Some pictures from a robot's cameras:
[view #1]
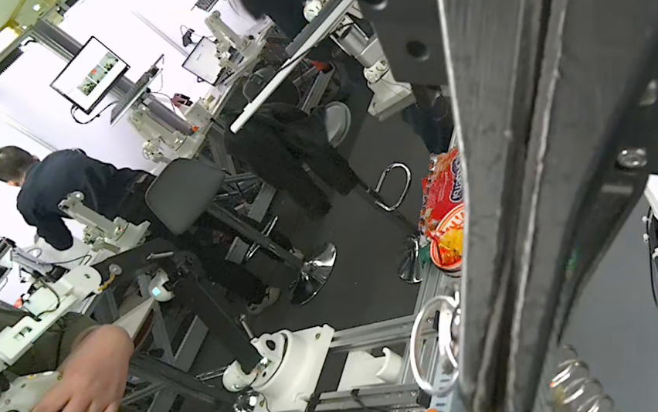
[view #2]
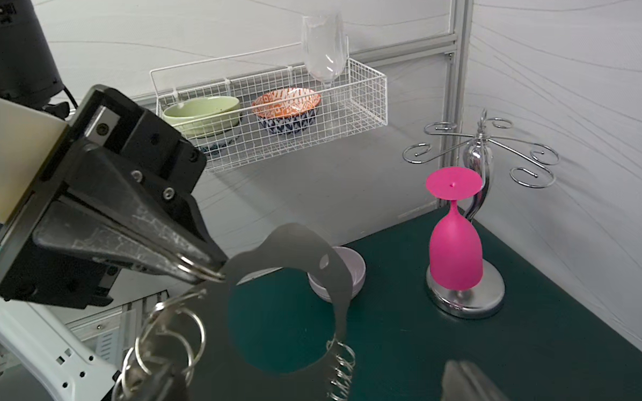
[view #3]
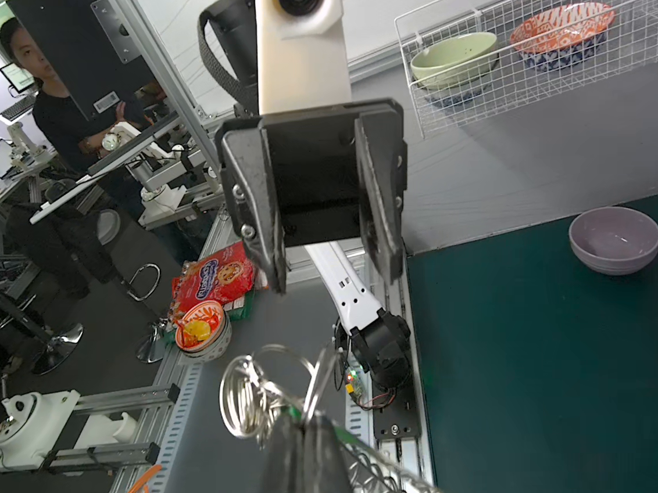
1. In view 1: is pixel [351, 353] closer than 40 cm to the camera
No
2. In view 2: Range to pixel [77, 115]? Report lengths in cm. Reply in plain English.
I'd estimate 16 cm.
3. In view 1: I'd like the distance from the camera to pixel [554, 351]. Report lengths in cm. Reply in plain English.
Around 8 cm.
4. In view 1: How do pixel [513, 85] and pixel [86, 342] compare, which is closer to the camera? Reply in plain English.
Should be pixel [513, 85].
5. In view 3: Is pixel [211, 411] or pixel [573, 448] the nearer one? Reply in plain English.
It's pixel [573, 448].
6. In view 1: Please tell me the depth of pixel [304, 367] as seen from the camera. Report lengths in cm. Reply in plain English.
It's about 104 cm away.
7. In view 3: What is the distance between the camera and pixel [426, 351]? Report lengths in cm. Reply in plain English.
72 cm.
